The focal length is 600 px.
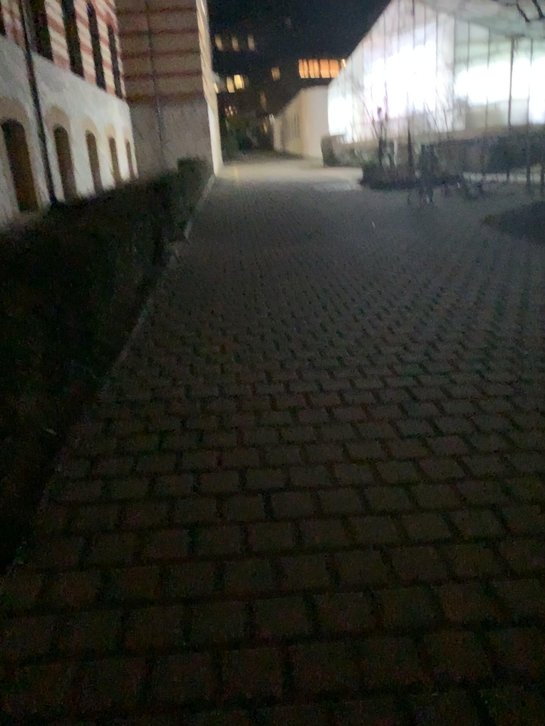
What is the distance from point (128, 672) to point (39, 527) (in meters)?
0.85

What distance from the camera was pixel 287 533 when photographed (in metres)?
2.29

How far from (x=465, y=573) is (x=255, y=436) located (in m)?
1.27

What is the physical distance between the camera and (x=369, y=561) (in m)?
2.12

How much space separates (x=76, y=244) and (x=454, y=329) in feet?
9.12

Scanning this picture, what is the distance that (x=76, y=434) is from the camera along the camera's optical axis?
310 centimetres

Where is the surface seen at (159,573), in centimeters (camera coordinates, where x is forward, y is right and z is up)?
(210, -39, -76)

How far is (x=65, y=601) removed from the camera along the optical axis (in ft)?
6.52

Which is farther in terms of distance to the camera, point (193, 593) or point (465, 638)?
point (193, 593)

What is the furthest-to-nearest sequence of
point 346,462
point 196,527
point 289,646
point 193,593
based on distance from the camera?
point 346,462
point 196,527
point 193,593
point 289,646

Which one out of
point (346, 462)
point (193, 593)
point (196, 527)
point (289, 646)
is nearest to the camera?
point (289, 646)

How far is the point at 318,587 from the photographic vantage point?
2.01 meters

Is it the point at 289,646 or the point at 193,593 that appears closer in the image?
the point at 289,646

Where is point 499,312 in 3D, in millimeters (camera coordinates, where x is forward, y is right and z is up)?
(4828, 1837, 347)

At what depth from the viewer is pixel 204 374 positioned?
387cm

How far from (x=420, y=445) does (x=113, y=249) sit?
3.11m

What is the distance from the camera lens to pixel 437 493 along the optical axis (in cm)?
250

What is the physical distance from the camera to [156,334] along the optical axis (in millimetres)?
4711

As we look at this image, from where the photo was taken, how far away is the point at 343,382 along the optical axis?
11.9 feet

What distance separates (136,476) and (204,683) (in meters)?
1.17

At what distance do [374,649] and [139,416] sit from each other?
1911mm

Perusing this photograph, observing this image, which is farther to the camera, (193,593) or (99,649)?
(193,593)

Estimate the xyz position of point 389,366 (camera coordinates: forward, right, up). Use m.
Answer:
(3.87, 0.76, -0.07)
